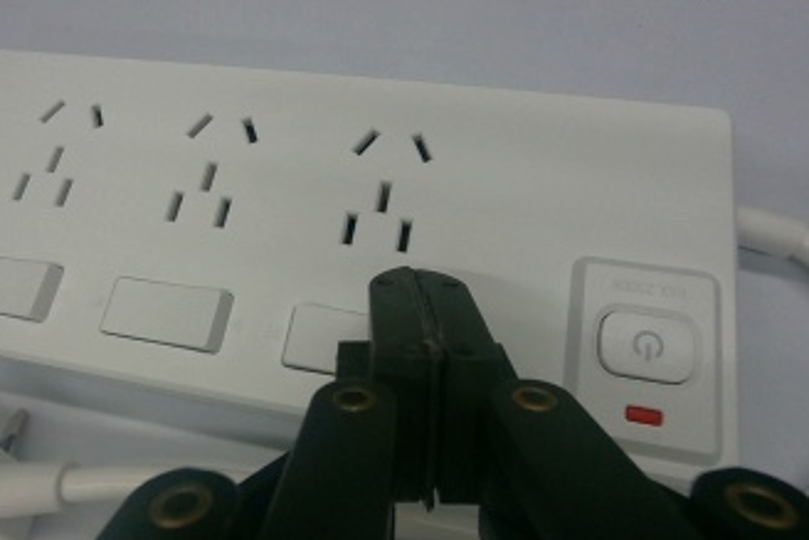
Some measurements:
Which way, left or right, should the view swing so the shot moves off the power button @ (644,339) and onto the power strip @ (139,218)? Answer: Left
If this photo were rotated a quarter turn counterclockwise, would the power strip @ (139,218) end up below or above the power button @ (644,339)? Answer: Below
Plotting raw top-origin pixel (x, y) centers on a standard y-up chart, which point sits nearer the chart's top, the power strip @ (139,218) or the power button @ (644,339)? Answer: The power button
